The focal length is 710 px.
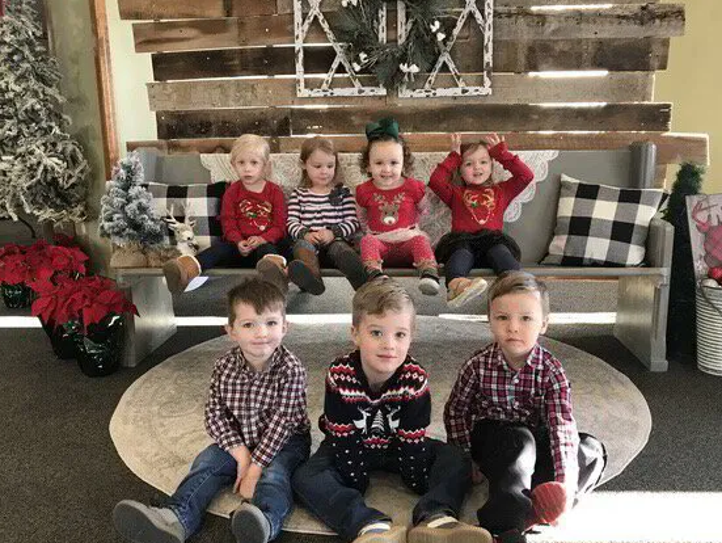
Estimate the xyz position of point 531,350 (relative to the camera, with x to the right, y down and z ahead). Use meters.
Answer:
(0.47, 0.22, 1.95)

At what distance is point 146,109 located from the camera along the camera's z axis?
508 cm

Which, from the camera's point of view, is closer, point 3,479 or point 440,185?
point 3,479

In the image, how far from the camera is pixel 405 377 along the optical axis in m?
1.93

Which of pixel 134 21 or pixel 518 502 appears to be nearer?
pixel 518 502

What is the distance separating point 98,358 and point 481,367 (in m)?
1.78

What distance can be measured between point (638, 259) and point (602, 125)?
1.38 m

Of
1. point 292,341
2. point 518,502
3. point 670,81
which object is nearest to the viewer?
point 518,502

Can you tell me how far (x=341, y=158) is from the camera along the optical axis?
139 inches

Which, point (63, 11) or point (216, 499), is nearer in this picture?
point (216, 499)

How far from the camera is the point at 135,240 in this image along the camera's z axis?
121 inches

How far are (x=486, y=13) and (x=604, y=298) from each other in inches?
70.6

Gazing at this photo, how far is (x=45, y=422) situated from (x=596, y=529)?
1.93m

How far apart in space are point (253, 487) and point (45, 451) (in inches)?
33.9

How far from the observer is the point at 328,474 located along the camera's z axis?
1.94 metres

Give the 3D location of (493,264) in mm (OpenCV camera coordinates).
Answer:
(541, -29, 2912)

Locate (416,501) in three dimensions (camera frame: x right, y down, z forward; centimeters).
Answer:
(15, 65, 200)

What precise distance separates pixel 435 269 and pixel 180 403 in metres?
1.11

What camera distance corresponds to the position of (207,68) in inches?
171

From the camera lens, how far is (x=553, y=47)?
408cm

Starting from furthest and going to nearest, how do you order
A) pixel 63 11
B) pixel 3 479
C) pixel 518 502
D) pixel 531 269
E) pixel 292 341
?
pixel 63 11
pixel 292 341
pixel 531 269
pixel 3 479
pixel 518 502

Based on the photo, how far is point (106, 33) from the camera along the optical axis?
4207 mm

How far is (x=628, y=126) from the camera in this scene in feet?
13.6
